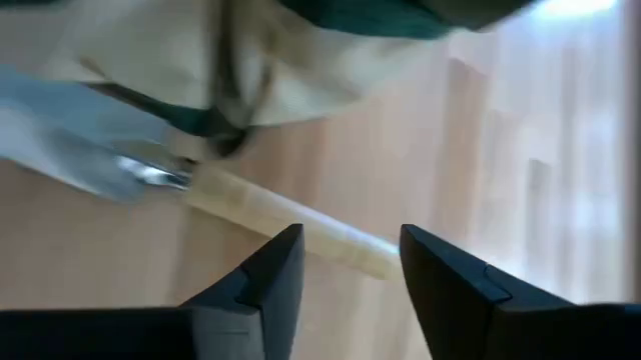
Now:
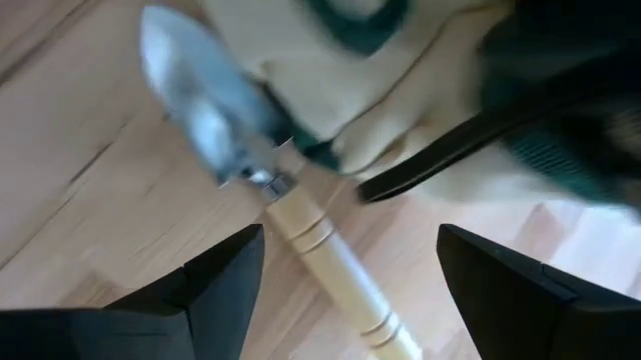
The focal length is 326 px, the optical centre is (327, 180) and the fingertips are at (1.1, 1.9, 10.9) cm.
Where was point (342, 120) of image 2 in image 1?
[198, 79]
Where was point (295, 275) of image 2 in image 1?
[252, 243]
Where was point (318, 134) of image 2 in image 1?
[192, 107]
